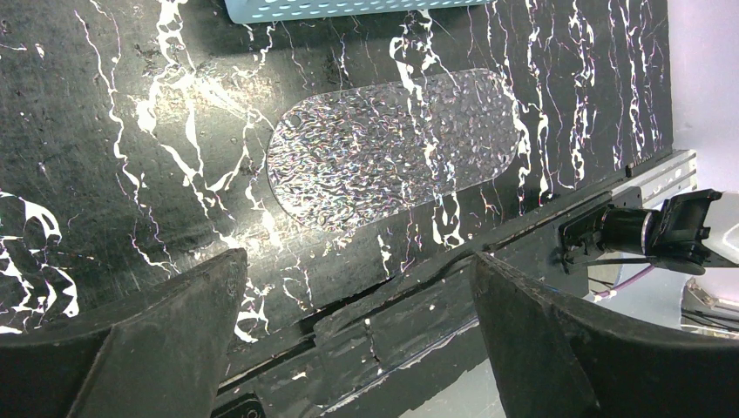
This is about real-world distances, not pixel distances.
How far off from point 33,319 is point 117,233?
68mm

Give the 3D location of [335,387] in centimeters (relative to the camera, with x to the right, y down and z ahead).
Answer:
(-2.5, 16.1, 34.5)

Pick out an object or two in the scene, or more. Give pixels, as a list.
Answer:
- oblong clear plate (392, 148)

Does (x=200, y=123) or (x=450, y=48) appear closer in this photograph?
(x=200, y=123)

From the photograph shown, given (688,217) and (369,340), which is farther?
(688,217)

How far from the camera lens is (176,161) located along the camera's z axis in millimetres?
263

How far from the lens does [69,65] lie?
22.9cm

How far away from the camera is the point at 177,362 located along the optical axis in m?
0.094

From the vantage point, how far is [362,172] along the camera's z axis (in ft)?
1.106

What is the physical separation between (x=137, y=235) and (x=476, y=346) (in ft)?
1.176

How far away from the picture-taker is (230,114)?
0.911 feet

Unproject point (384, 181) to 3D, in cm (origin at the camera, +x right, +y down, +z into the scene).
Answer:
(2.0, -2.9, 34.9)

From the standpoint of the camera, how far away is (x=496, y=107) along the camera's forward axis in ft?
1.354

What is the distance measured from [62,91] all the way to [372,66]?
0.227 meters

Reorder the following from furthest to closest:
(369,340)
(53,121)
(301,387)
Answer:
(369,340) > (301,387) > (53,121)

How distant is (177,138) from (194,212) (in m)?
0.053

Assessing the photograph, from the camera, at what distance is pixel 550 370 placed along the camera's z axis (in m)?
0.086

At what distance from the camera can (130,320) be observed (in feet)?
0.255
